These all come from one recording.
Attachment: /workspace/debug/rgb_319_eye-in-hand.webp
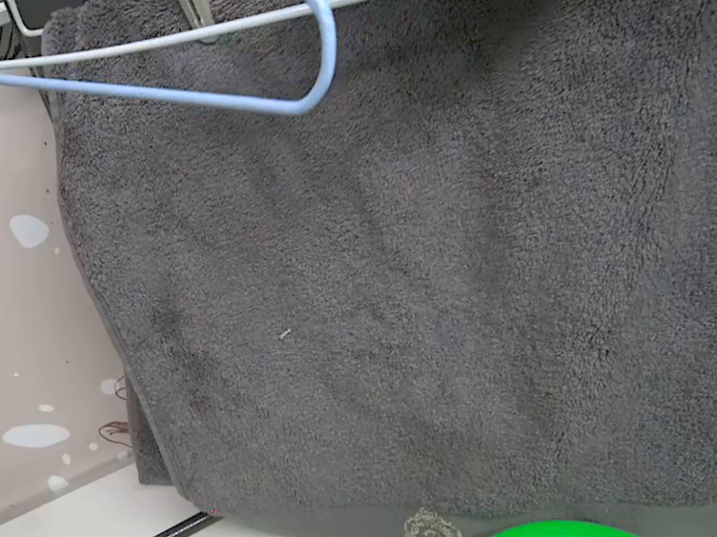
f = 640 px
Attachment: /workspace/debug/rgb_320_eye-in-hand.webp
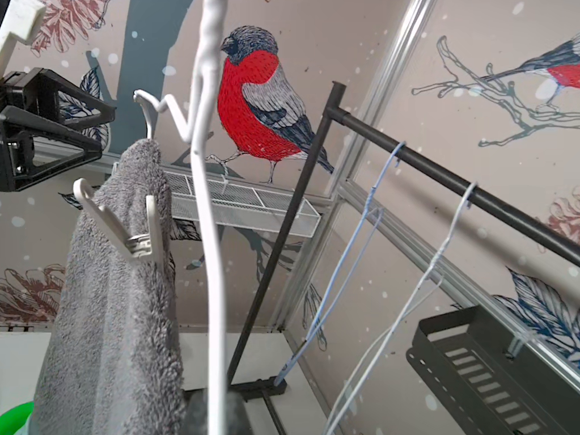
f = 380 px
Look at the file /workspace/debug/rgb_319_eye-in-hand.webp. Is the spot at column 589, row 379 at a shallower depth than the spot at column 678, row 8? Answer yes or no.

no

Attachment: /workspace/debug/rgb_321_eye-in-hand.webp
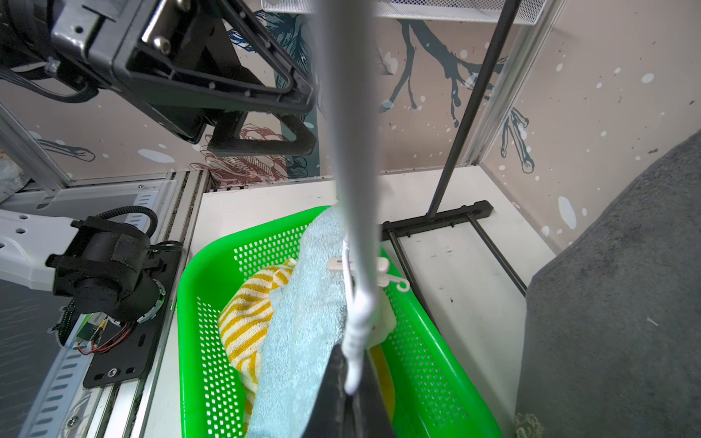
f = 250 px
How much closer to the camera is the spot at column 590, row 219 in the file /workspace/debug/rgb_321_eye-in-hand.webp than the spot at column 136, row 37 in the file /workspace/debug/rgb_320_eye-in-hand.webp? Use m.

0.150 m

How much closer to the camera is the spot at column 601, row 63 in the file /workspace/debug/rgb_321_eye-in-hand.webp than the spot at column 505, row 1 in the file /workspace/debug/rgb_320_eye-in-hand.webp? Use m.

0.280 m

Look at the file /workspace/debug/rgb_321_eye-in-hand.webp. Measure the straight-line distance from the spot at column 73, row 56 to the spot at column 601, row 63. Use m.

0.681 m

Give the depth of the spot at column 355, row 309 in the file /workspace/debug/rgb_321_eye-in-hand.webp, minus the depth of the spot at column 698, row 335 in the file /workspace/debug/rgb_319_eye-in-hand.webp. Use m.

-0.308 m

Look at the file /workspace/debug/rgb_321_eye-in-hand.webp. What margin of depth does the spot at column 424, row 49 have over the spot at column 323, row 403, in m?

0.454 m

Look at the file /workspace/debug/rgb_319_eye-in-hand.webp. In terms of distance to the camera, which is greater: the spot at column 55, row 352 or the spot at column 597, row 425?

the spot at column 55, row 352

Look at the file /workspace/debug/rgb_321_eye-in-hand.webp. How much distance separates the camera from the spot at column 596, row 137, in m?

0.453 m

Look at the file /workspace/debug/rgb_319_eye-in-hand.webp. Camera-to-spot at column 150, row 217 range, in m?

0.388 m

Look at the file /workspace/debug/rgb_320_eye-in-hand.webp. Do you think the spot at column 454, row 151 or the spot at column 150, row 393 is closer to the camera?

the spot at column 150, row 393

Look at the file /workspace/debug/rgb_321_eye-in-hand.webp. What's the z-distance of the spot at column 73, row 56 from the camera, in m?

0.103 m

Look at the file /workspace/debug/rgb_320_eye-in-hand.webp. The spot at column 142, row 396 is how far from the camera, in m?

0.158 m

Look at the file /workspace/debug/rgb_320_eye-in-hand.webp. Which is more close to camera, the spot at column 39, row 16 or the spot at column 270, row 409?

the spot at column 39, row 16

